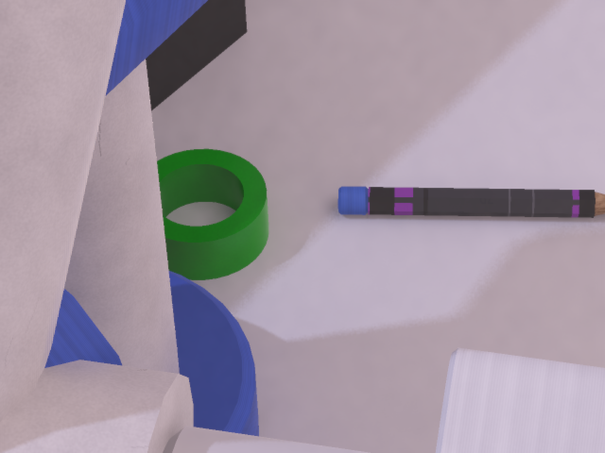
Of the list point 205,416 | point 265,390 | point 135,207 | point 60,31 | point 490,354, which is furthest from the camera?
point 265,390

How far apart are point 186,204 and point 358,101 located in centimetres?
8.5

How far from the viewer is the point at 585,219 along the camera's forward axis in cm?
73.6

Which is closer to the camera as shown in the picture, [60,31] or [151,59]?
[60,31]

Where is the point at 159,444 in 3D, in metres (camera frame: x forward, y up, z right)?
(0.481, -0.052, -0.034)

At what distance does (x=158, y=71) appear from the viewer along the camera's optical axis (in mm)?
777

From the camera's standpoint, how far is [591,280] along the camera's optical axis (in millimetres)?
714

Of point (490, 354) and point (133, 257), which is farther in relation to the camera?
point (133, 257)

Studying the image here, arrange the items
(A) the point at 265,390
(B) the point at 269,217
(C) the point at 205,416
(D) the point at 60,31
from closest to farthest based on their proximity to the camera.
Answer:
(D) the point at 60,31 → (C) the point at 205,416 → (A) the point at 265,390 → (B) the point at 269,217

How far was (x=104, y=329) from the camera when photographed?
58.5cm

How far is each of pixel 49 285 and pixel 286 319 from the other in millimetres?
248

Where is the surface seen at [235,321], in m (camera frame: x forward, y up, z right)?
(0.662, -0.031, -0.022)

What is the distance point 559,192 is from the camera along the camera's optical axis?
0.73 m

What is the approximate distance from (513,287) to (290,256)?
8.0 cm

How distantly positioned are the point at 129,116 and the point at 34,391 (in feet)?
0.31

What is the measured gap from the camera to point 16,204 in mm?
439

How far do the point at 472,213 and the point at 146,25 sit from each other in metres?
0.25

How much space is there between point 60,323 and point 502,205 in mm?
272

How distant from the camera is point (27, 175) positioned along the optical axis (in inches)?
17.18

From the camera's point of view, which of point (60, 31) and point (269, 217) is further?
point (269, 217)

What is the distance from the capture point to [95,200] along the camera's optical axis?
55.1cm

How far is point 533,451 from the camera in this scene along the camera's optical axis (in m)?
0.48

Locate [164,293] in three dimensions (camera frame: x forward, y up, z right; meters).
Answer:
(0.606, -0.020, -0.041)
